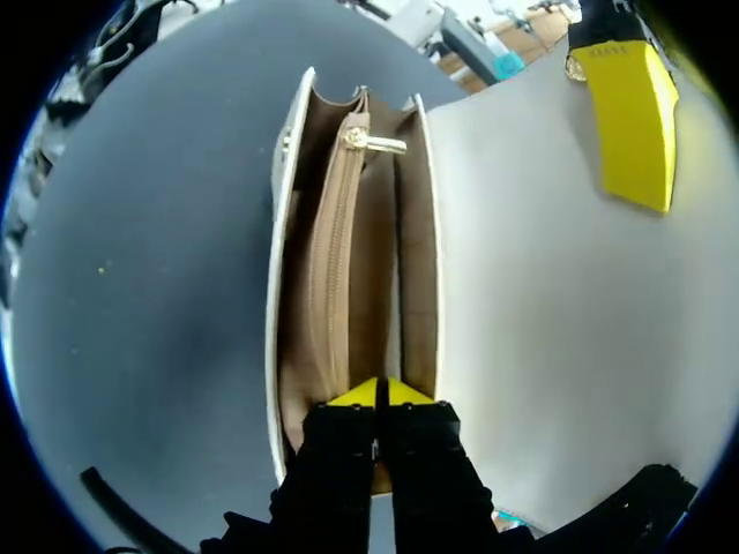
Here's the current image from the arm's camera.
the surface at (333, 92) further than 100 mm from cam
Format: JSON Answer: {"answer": true}
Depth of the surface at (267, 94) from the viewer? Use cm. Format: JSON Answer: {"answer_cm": 17.7}
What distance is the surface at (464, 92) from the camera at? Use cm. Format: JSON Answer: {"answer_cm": 45.4}
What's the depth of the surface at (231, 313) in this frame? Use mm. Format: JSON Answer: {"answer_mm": 162}
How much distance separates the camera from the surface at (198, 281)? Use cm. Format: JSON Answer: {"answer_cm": 14.7}
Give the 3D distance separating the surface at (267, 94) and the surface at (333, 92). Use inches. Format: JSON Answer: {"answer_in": 3.4}
